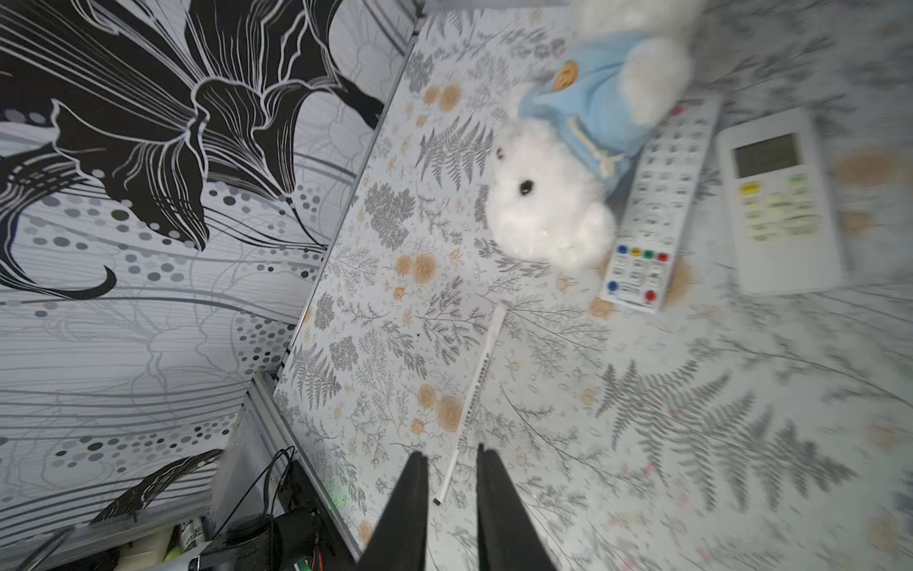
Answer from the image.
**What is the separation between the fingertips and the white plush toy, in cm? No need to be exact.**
Approx. 25 centimetres.

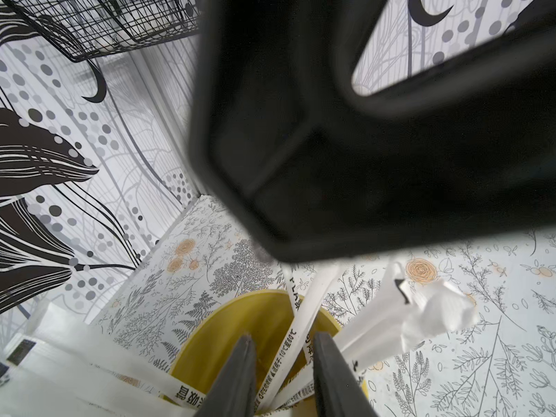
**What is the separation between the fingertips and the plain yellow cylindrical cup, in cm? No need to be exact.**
Approx. 8 centimetres.

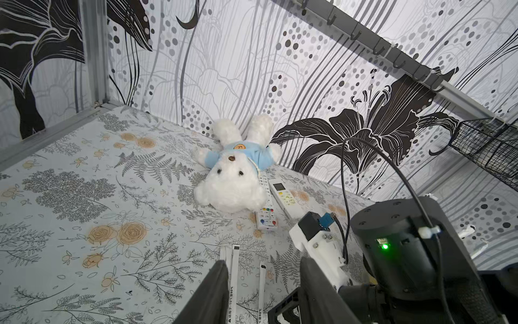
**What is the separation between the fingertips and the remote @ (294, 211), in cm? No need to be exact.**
Approx. 40 centimetres.

